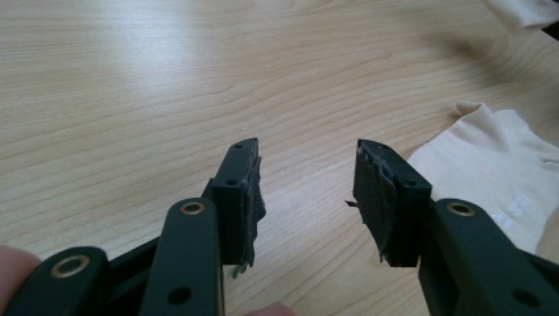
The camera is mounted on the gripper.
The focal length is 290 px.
The camera is separated from the spot at <52, 86> by 14.8 cm.
Depth comparison of the spot at <415, 82> and the spot at <534, 249>: the farther is the spot at <415, 82>.
The real-world distance between the spot at <52, 86> and the spot at <205, 199> is approximately 13.1 cm.
